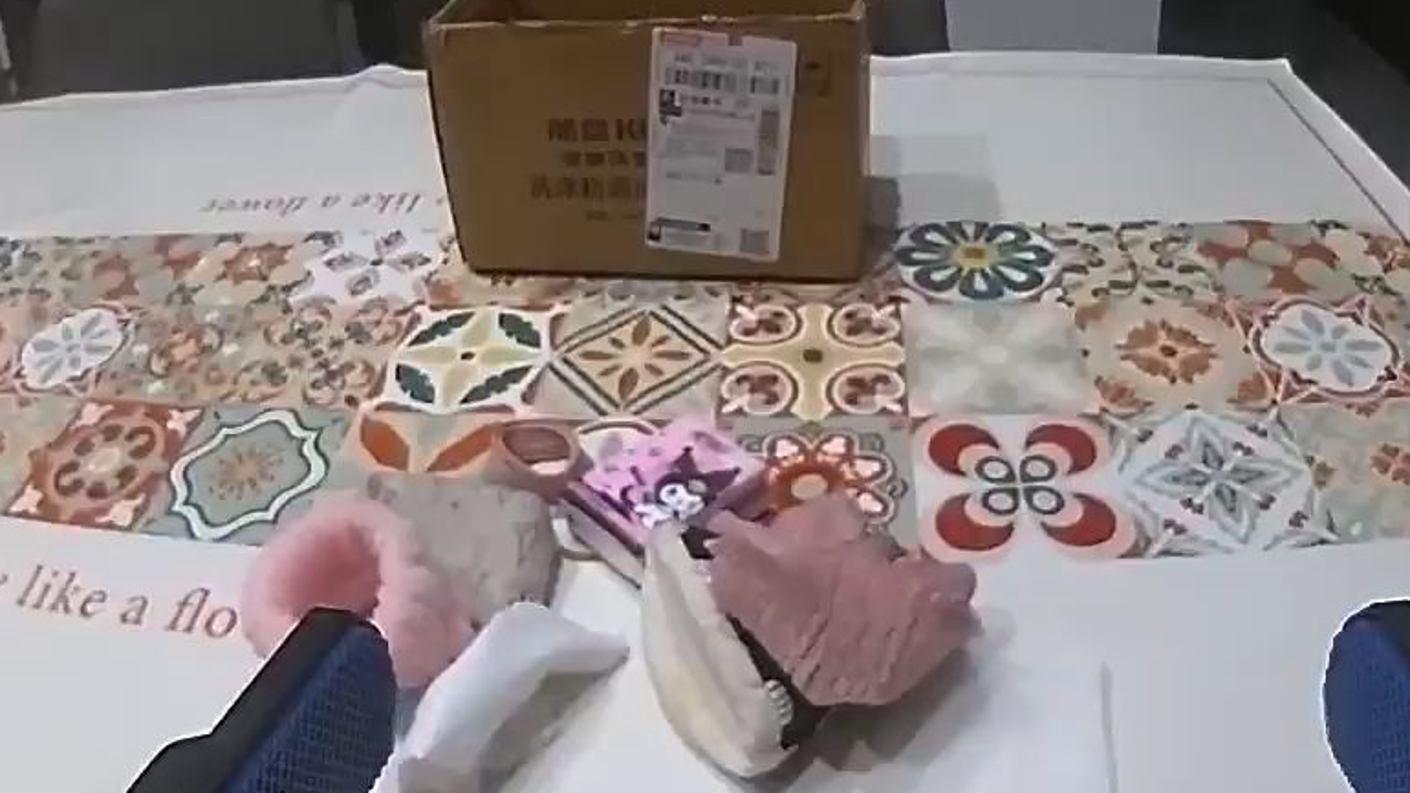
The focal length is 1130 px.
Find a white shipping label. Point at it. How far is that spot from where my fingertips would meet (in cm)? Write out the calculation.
Where the fingertips would meet: pixel (867, 594), depth ≈ 12.9 cm
White shipping label: pixel (715, 90), depth ≈ 55.7 cm
Ahead = object depth − fingertip depth = 55.7 − 12.9 = 42.8 cm
Right of the fingertips ≈ -7.3 cm
Down from the fingertips ≈ -13.3 cm
Total distance = √(ahead² + right² + down²) = √(42.8² + (-7.3)² + (-13.3)²) = 45.4 cm
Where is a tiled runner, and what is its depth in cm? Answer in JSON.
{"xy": [1141, 389], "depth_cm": 53.3}
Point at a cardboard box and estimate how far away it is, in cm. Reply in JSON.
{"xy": [603, 90], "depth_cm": 55.9}
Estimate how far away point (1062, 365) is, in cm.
54.9
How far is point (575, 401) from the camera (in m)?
0.52
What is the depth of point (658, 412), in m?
0.52
